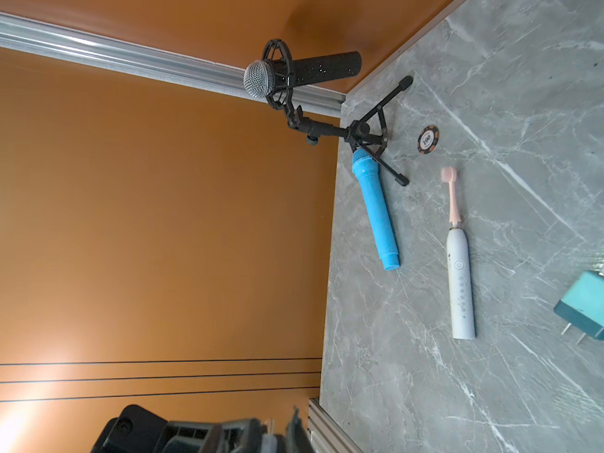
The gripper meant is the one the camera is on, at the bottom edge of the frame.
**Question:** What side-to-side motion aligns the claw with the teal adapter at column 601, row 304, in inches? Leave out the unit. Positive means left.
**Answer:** -12

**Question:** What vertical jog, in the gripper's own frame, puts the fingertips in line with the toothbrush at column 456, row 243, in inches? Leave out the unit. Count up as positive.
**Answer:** -3

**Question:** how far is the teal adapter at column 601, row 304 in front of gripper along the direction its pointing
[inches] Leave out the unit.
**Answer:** 6

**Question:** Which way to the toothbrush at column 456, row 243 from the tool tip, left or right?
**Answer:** right

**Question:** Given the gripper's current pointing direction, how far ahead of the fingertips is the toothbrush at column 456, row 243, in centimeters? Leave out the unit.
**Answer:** 32

